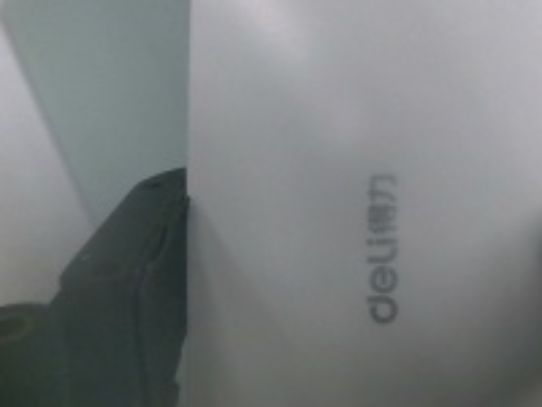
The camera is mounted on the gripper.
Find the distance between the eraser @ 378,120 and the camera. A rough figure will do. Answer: 86 millimeters
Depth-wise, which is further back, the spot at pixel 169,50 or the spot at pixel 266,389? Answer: the spot at pixel 169,50
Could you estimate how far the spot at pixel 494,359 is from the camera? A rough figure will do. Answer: 85 millimeters
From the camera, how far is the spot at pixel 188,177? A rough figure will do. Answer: 91 millimeters
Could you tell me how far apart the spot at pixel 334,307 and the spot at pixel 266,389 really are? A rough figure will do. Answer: 16 millimeters
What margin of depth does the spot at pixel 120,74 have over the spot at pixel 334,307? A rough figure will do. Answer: 91 millimeters
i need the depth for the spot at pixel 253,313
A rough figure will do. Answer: 88 millimeters
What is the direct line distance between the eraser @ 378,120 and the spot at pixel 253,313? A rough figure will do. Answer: 34 millimeters
